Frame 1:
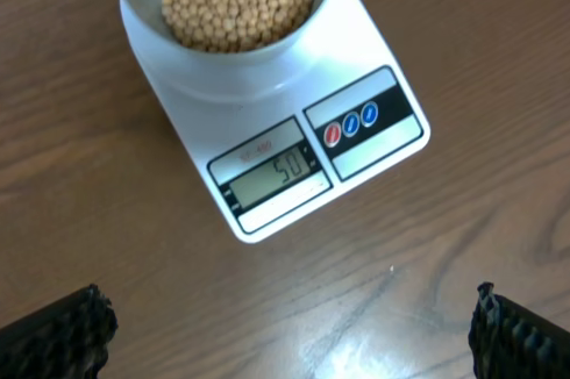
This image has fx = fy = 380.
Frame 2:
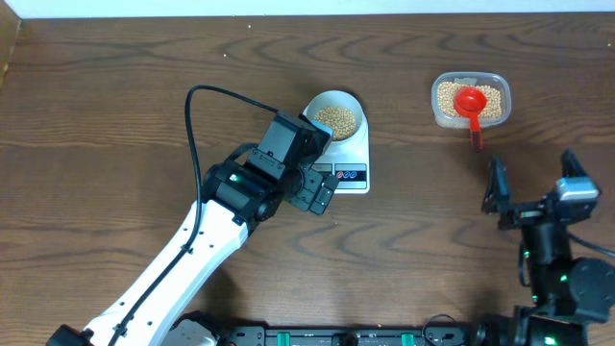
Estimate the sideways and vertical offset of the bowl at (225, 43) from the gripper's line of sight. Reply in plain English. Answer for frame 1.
Slide 40 millimetres left and 48 millimetres up.

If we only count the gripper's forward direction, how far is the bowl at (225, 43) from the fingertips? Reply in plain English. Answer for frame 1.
Around 161 millimetres forward.

